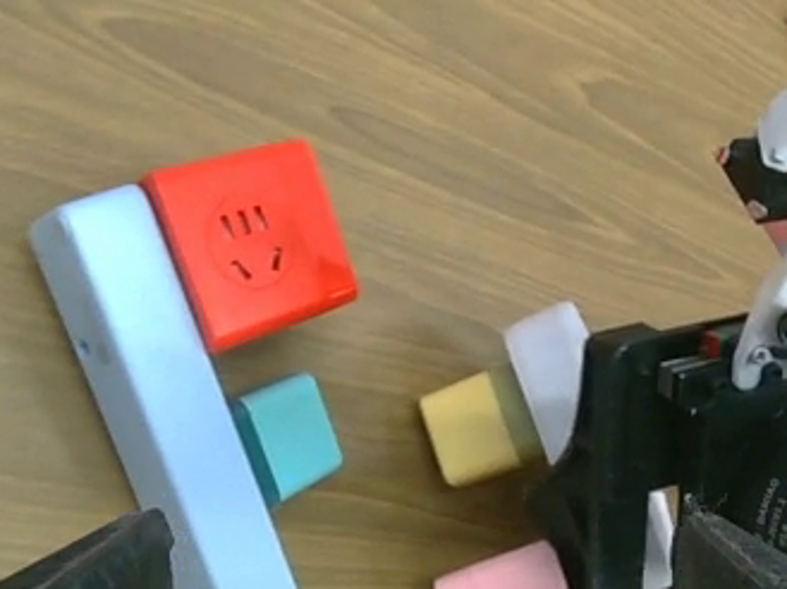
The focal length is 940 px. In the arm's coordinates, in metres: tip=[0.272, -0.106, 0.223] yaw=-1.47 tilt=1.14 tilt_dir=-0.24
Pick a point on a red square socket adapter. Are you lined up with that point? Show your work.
Red square socket adapter: at (247, 219)
Spot straight below the gripper: (73, 550)
Gap right in the image ≈ 0.032 m
Gap up in the image ≈ 0.105 m
Image right, in the arm's axes = (cos(yaw), sin(yaw)) = (cos(-1.47), sin(-1.47)) = (0.101, -0.995)
Image up, in the arm's axes = (-sin(yaw), cos(yaw)) = (0.995, 0.101)
Move = gap right × image right + gap up × image up = 0.032 × (0.101, -0.995) + 0.105 × (0.995, 0.101) = (0.108, -0.021) m
New position = tip + move = (0.272, -0.106) + (0.108, -0.021) = (0.380, -0.127) m
Distance to move = √(0.108² + (-0.021)²) = 0.110 m
Lined up (within 0.02 m)? 0.110 ≥ 0.02, so no
